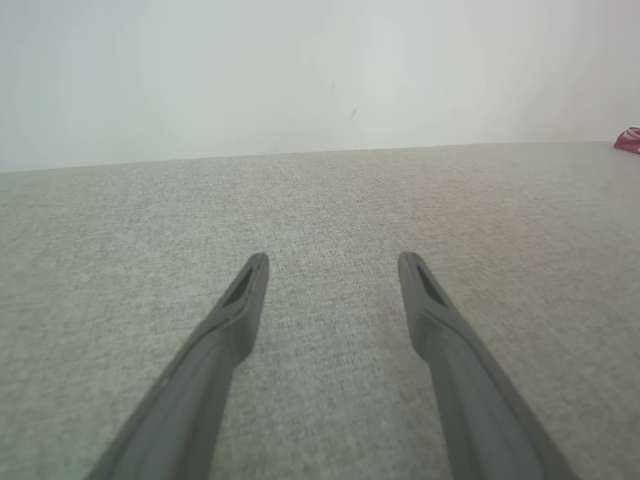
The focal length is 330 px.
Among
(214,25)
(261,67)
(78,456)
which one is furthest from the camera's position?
(261,67)

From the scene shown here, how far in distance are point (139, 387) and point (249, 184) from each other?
14.0cm

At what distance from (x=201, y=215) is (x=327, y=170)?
101 millimetres

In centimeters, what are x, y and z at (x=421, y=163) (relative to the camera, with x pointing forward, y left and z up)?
(25.8, -8.2, 6.2)

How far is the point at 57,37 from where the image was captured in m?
0.325

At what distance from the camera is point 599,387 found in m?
0.090

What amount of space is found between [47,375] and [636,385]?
17.5 centimetres

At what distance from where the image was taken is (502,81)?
0.500m

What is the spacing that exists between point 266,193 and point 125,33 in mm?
298

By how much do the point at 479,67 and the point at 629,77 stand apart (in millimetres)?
360

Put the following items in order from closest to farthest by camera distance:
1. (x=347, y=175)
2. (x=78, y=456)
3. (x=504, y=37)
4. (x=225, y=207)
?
(x=78, y=456) → (x=225, y=207) → (x=347, y=175) → (x=504, y=37)

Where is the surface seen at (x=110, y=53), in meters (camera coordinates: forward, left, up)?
(0.345, 0.223, 0.199)

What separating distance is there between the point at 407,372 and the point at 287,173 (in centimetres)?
16.6

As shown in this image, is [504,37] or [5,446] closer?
[5,446]

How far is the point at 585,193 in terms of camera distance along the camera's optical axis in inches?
8.47

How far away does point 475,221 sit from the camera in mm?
169

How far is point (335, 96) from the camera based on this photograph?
0.439 metres

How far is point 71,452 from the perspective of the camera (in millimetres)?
71

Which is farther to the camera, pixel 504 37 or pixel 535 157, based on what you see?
pixel 504 37

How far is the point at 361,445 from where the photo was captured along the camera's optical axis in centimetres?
7.6

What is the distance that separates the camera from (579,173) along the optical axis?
0.825 ft

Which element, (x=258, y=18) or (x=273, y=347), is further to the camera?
(x=258, y=18)

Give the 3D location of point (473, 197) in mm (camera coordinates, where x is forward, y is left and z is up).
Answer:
(198, -96, 27)
